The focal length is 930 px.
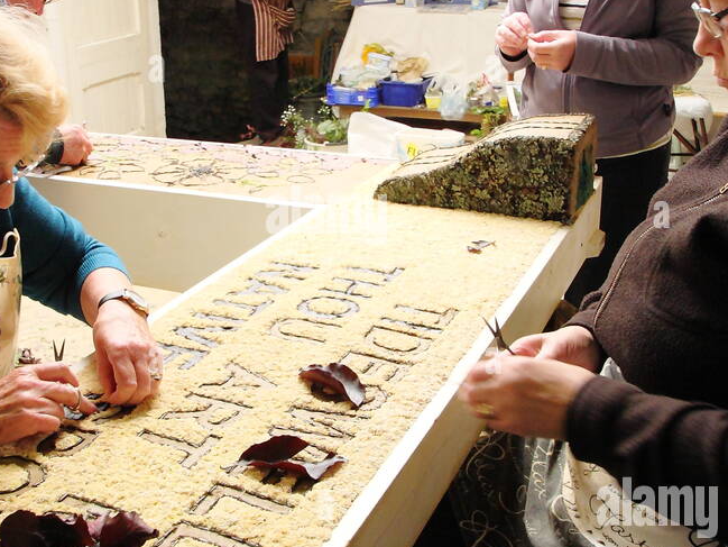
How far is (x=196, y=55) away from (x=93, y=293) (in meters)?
7.43

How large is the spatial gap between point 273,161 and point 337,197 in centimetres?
62

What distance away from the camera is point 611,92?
3.04 metres

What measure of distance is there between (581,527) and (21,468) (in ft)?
3.17

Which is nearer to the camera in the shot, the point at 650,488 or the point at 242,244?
the point at 650,488

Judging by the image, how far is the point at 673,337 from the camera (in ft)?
4.78

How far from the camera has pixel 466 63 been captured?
24.3 ft

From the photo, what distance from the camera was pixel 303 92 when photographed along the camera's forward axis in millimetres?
8435

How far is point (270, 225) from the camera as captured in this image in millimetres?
2956

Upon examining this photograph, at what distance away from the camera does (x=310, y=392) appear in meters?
1.81

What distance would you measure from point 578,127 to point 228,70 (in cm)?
681

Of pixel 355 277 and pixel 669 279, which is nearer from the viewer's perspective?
pixel 669 279

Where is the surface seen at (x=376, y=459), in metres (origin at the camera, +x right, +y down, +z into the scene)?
(0.02, 0.32, 1.59)

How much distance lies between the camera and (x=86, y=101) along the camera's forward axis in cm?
705

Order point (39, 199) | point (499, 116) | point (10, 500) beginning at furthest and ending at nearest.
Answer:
point (499, 116) → point (39, 199) → point (10, 500)

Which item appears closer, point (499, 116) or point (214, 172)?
point (214, 172)

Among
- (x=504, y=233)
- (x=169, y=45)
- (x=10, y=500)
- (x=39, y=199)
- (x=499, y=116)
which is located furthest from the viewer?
(x=169, y=45)

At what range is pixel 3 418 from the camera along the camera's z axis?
5.16ft

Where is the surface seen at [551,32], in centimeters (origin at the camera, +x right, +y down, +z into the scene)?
(59, -76, 294)

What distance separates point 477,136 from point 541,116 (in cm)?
25

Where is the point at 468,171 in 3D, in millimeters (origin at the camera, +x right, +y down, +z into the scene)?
(311, -307, 2804)

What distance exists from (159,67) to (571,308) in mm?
5705

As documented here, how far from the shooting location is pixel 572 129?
2.72 metres
